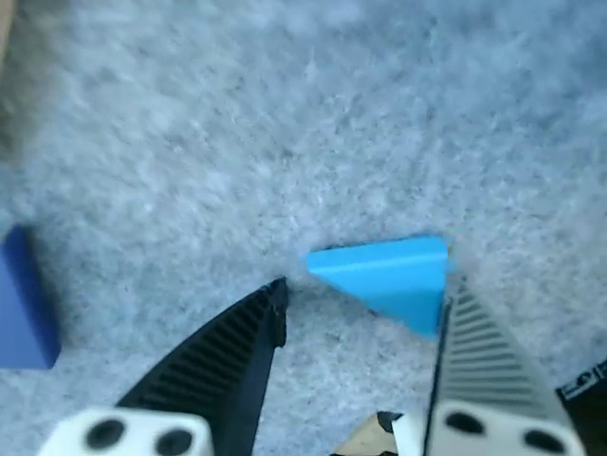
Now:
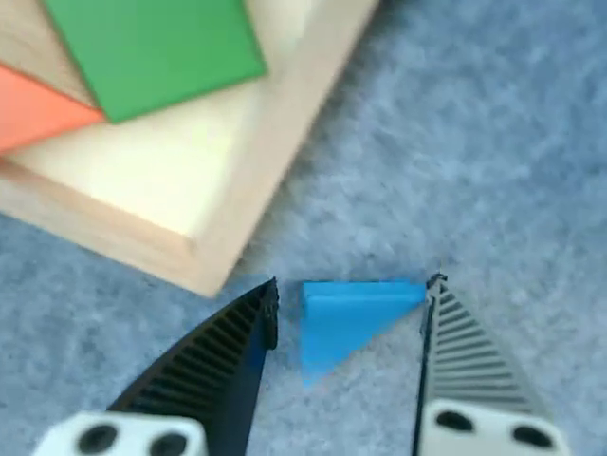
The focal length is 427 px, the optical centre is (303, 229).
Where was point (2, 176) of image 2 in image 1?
out of view
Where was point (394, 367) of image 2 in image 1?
[235, 287]
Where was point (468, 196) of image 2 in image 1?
[297, 56]
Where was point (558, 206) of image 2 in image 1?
[417, 80]
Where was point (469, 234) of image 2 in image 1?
[305, 114]
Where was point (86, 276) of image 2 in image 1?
out of view
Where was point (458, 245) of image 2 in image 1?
[293, 130]
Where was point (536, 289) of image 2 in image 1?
[396, 195]
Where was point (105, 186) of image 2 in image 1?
out of view
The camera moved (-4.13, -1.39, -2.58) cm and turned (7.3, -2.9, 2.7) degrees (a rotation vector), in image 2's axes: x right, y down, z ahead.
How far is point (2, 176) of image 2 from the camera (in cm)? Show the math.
Same point in image 1: out of view, so can't triangulate
Estimated depth ≈ 9.9 cm
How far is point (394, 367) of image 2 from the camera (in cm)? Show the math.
Same point in image 1: (235, 287)
Lens distortion: small
With the camera's turn undone = (235, 287) rotated by (-7.3, 2.9, -2.7) degrees = (260, 346)
Disparity in x = 260 − 394 = -134 px
Pixels from centre = 260 − 303 = -43 px
Depth = (focal length × move right − pixels from centre × move ahead) / disparity = (427 × (-4.13) − (-43) × (-2.58)) / (-134) = (-1763.51 − 110.94) / (-134) = -1874.45 / (-134) = 14.0 cm
